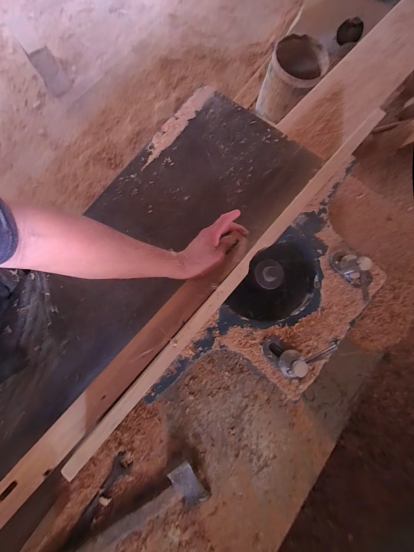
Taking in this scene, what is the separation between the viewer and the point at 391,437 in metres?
0.840

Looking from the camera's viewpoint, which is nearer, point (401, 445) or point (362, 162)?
point (401, 445)

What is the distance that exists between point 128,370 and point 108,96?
6.024 ft

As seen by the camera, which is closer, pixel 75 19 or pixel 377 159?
pixel 377 159

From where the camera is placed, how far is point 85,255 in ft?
0.973

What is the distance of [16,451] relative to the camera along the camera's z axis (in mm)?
406

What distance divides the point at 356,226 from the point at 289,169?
0.652 ft

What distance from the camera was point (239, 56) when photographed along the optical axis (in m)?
1.582

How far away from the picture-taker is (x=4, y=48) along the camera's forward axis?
1491mm

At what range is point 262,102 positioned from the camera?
1.238 metres

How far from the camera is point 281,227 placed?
0.380 meters

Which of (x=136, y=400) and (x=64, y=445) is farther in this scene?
(x=64, y=445)

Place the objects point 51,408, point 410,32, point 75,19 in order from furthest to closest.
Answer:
point 75,19 > point 410,32 > point 51,408

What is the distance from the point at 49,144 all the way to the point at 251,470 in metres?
1.867

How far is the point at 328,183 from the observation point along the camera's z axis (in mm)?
391

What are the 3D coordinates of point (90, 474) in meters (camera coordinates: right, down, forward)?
(-0.205, 0.344, 0.402)

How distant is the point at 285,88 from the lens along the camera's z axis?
113.7cm

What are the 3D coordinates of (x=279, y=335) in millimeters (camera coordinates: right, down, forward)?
(110, 88, 348)

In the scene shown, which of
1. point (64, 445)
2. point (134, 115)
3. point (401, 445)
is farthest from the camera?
point (134, 115)

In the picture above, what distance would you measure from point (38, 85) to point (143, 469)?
221.8cm

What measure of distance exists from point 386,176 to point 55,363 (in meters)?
1.875

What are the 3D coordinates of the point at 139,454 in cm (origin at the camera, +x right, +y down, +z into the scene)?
(-12.2, 31.8, 41.4)

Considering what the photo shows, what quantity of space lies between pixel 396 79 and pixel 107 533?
1.183 m
